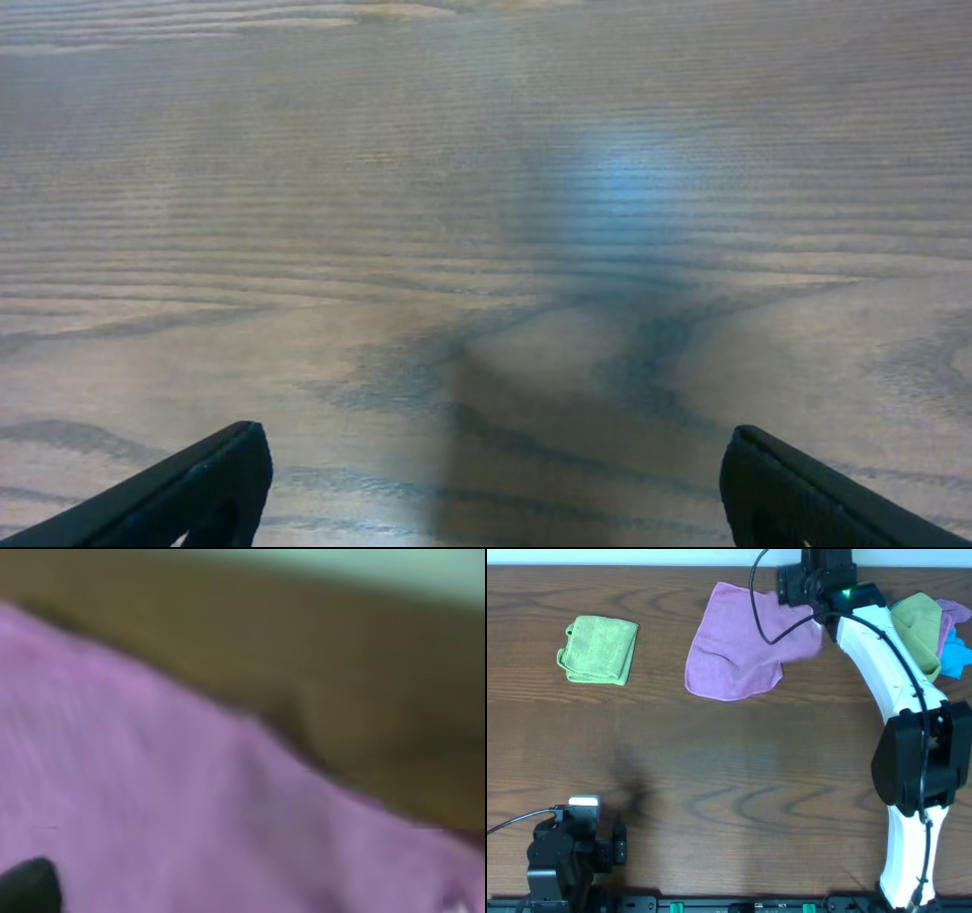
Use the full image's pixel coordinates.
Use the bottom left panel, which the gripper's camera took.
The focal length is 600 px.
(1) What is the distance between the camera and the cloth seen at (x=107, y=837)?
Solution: 270 mm
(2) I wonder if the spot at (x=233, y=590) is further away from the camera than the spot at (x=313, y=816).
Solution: yes
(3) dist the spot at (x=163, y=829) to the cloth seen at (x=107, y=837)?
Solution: 24 mm
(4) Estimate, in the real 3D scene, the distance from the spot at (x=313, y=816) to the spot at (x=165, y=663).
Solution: 104 mm
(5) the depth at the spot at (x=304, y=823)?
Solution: 265 mm
